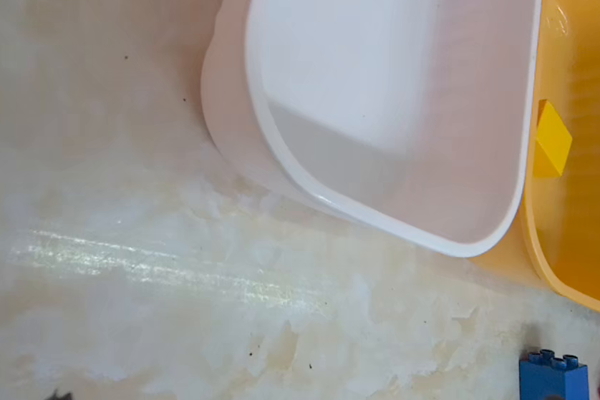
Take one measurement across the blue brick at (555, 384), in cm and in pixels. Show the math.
Real size ≈ 4.3 cm
Edges: (520, 386), (588, 384)
Size in pixels = √((588 − 520)² + (386 − 384)²) = 68 px
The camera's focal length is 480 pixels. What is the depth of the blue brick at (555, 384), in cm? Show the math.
Depth = focal length × real size ÷ size in pixels = 480 × 4.3 ÷ 68 = 30.4 cm
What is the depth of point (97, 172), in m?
0.18
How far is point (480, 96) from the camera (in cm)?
27.0
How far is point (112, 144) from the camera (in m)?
0.19
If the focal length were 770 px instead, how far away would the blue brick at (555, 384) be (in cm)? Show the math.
Depth = focal length × real size ÷ size in pixels = 770 × 4.3 ÷ 68 = 48.7 cm
